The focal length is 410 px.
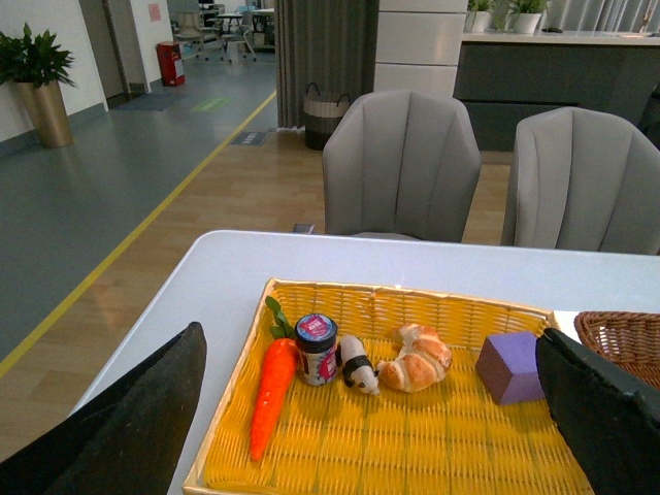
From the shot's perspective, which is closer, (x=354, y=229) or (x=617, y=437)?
(x=617, y=437)

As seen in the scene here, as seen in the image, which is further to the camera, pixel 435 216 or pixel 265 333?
pixel 435 216

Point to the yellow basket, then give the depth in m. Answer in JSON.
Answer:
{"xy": [413, 442], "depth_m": 0.437}

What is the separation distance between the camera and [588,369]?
8.2 centimetres

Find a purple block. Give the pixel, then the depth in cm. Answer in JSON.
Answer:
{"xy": [509, 366], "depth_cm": 45.0}

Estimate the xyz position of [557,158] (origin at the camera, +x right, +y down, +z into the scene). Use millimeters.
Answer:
(546, -227, 978)

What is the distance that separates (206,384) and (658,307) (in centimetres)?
69.5

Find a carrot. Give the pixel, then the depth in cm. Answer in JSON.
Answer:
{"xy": [272, 398], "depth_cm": 45.1}

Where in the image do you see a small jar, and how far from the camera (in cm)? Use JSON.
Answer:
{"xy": [317, 349], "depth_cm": 45.5}

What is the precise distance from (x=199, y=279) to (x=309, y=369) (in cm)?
32.4

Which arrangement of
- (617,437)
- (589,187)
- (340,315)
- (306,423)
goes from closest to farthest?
(617,437) < (306,423) < (340,315) < (589,187)

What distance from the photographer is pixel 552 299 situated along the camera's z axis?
26.22 inches

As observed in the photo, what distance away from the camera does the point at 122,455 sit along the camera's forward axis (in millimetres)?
67

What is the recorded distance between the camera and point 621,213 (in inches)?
39.54

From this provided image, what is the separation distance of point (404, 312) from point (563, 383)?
479 millimetres

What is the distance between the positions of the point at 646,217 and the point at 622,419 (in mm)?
1157

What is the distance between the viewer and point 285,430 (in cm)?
45.0

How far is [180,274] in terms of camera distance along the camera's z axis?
726 mm

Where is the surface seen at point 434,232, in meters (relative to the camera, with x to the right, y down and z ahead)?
(0.282, -0.055, 1.103)

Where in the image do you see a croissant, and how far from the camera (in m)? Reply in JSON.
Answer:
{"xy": [417, 360], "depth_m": 0.479}

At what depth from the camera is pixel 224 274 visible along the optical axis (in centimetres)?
72.7

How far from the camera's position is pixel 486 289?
69.0cm
